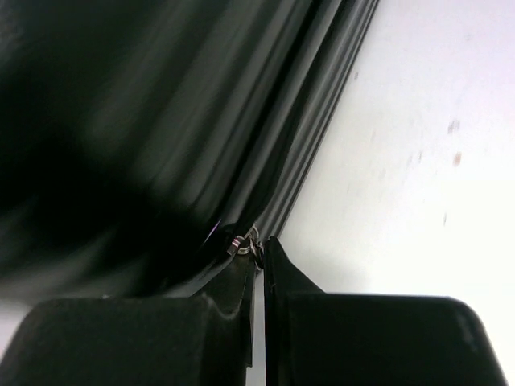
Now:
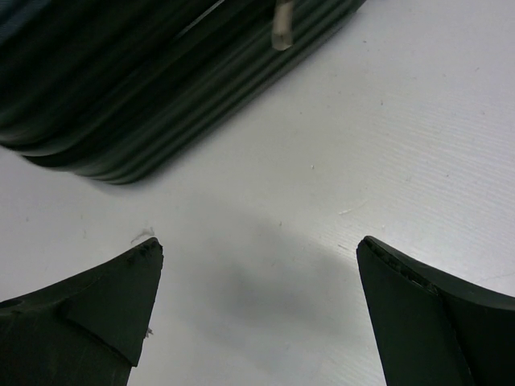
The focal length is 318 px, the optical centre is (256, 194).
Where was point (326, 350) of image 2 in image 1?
out of view
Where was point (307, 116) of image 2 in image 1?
hidden
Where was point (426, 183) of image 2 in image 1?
out of view
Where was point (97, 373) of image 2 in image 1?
on the gripper
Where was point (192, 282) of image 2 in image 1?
out of view
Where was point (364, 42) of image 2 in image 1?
out of view
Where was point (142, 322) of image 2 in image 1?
on the gripper
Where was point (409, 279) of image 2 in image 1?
on the gripper
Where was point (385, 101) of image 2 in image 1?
out of view
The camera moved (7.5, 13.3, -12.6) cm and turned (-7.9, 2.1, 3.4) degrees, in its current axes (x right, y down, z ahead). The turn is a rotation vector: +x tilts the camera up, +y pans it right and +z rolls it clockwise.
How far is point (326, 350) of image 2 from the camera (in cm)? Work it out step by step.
Match in image 1: out of view, so can't triangulate
Depth: about 26.6 cm
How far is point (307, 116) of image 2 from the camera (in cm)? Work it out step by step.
Match in image 1: hidden, so can't triangulate
Depth: about 31.9 cm
